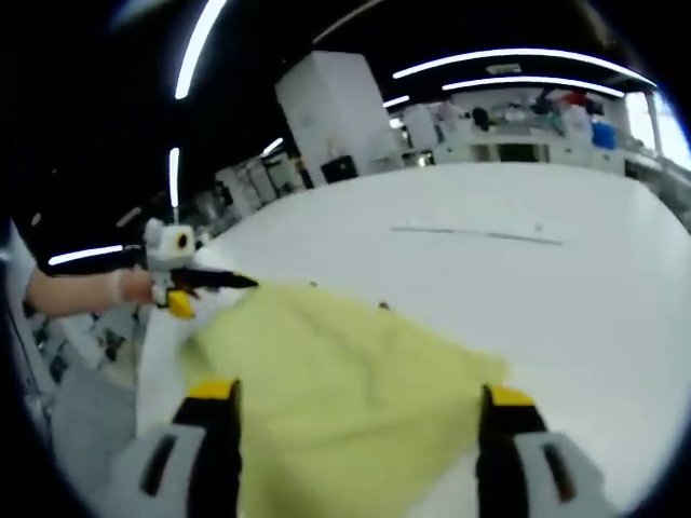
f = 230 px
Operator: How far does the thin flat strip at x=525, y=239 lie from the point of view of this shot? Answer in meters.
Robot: about 0.240 m
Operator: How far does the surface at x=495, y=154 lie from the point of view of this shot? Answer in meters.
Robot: about 2.136 m
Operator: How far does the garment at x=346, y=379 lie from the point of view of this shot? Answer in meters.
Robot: about 0.164 m
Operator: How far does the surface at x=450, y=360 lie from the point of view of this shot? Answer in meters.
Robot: about 0.147 m
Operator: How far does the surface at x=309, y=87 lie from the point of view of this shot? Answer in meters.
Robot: about 2.063 m
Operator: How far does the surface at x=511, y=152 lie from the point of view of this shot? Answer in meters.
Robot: about 2.072 m
